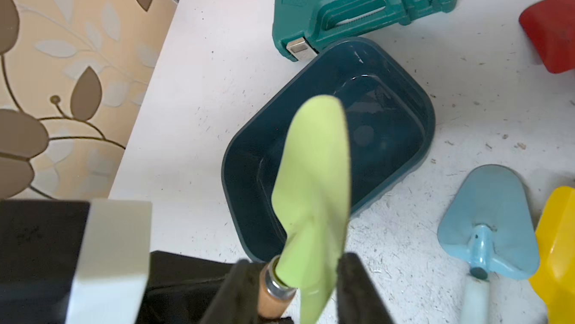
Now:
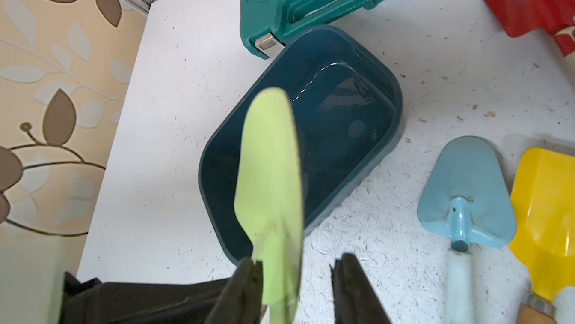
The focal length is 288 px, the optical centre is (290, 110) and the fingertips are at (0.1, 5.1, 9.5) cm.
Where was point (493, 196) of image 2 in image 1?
[517, 228]
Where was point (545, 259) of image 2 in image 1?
[564, 297]
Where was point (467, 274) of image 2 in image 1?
[484, 301]
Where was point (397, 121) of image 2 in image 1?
[429, 143]
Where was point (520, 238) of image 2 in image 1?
[541, 273]
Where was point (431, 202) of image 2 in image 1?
[453, 225]
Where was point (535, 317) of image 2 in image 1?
out of view
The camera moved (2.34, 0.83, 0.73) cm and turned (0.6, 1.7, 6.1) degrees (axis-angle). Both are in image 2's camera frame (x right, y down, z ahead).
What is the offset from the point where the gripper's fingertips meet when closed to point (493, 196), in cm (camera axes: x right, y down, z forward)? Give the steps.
In image 1: (517, 228)
Lens distortion: small
With the camera's turn undone = (517, 228) rotated by (-0.6, -1.7, -6.1) degrees = (515, 205)
Parallax in x = 515 - 493 = 22 px
Pixels from centre = 515 - 290 = 225 px
Depth = (focal length * move right - pixels from centre * move ahead) / parallax = (288 * 2.34 - 225 * 0.73) / 22 = (673.92 - 164.25) / 22 = 509.67 / 22 = 23.2 cm
Right of the camera: about 16.3 cm
Down from the camera: about 6.5 cm
Offset = (right, down, depth) - fingertips = (16.3, 6.5, 23.2) - (0.1, 5.1, 9.5) = (16.2, 1.4, 13.7) cm
Would closing now pinch that exact spot? no
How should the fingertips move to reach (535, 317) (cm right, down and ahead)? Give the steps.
In image 1: out of view, so can't triangulate
Depth by eye: about 20.3 cm
Right of the camera: about 17.3 cm
Down from the camera: about 13.6 cm
Offset = (right, down, depth) - fingertips = (17.3, 13.6, 20.3) - (0.1, 5.1, 9.5) = (17.2, 8.5, 10.8) cm
Would closing now pinch that exact spot? no
